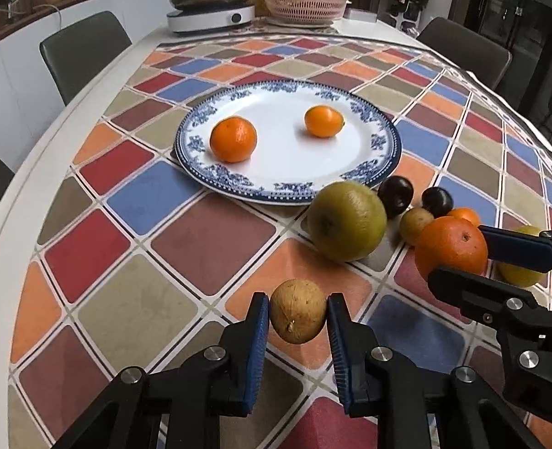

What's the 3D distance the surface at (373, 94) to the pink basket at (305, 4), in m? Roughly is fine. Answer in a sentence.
Going straight from the surface at (373, 94) to the pink basket at (305, 4) covers 0.41 meters.
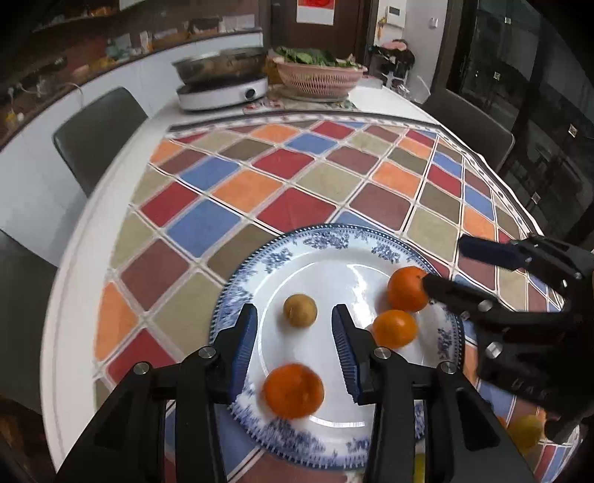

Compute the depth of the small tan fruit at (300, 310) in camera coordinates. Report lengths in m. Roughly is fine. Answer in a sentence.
The photo places the small tan fruit at (300, 310) at a depth of 0.16 meters.
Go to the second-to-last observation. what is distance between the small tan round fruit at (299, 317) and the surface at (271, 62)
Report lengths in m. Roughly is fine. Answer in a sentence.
Between the small tan round fruit at (299, 317) and the surface at (271, 62), the distance is 0.44 meters.
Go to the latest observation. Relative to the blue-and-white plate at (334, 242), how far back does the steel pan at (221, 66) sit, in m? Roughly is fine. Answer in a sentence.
Relative to the blue-and-white plate at (334, 242), the steel pan at (221, 66) is further back by 0.15 meters.
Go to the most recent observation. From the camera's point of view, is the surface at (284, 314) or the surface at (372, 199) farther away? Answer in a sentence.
Given the surface at (372, 199) and the surface at (284, 314), the farther one from the lens is the surface at (372, 199).
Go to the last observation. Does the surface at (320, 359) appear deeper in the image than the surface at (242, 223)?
no
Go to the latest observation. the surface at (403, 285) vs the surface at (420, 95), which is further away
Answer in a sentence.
Ranking the surface at (403, 285) and the surface at (420, 95) by depth, the farther comes out as the surface at (420, 95).
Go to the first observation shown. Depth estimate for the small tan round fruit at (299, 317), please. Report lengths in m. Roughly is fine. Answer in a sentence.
Relative to the camera, the small tan round fruit at (299, 317) sits at a depth of 0.11 meters.
